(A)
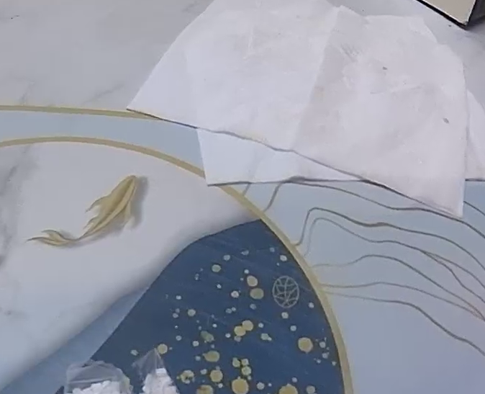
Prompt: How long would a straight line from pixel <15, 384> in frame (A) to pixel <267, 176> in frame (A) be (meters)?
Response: 0.133 m.

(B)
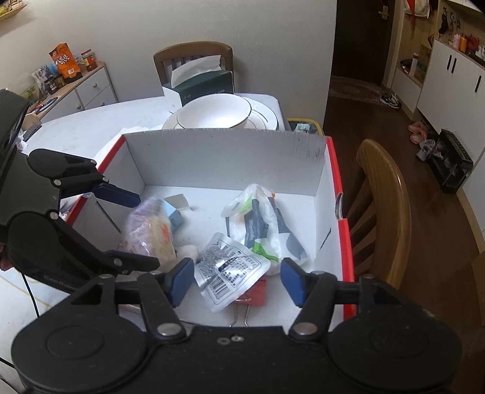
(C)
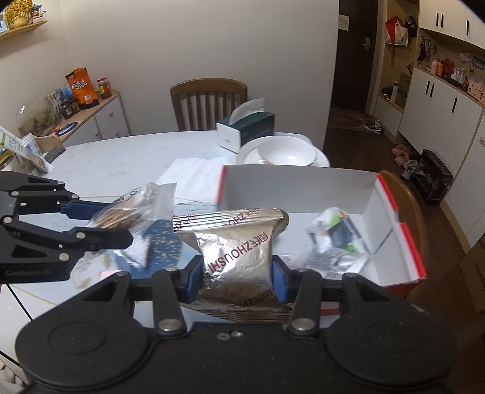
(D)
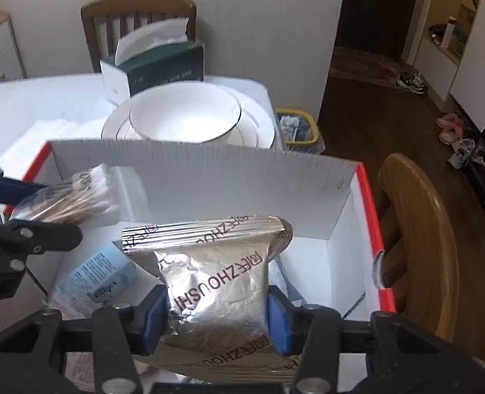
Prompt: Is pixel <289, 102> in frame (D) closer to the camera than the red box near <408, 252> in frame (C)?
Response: No.

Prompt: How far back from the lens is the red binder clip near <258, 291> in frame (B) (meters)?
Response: 0.228 m.

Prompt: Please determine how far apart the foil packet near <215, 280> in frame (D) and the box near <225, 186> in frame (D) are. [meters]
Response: 0.164 m.

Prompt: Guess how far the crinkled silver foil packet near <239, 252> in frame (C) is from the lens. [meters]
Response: 0.134 m.

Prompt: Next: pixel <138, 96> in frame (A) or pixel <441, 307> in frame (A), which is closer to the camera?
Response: Pixel <441, 307> in frame (A).

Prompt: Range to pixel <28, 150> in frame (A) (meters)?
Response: 0.234 m.

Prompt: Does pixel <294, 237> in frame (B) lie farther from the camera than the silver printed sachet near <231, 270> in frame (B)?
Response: Yes.

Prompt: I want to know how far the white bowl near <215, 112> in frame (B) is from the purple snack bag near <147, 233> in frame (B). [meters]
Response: 0.240 m.

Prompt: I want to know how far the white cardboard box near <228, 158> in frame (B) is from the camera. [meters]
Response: 0.298 m.

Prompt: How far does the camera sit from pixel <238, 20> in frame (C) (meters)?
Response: 0.857 m.

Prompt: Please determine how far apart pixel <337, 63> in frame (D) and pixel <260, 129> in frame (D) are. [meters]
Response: 2.347 m.

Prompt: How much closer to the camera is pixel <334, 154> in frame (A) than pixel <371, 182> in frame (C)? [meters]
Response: 0.107 m.

